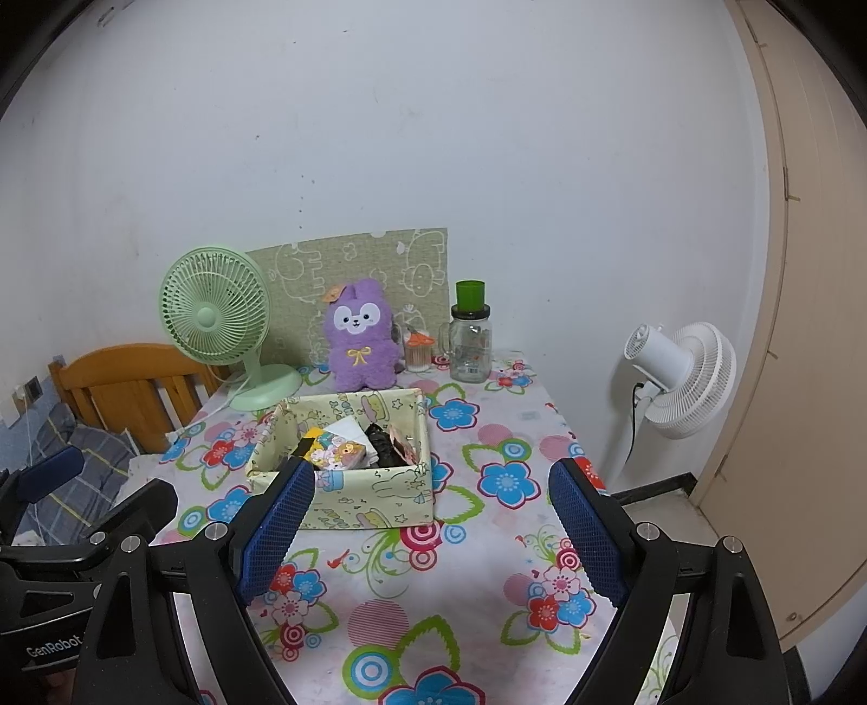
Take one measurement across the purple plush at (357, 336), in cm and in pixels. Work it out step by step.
Actual size ≈ 12.3 cm
Edges: (328, 341), (390, 331)
Size in the image = √((390 − 328)² + (341 − 331)²) = 63 px
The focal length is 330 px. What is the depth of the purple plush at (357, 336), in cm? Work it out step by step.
Depth = focal length × actual size ÷ size in the image = 330 × 12.3 ÷ 63 = 64.4 cm
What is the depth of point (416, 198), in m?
0.606
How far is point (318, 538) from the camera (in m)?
0.337
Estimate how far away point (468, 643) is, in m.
0.223
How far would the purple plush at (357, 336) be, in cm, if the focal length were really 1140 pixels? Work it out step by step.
Depth = focal length × actual size ÷ size in the image = 1140 × 12.3 ÷ 63 = 222.6 cm
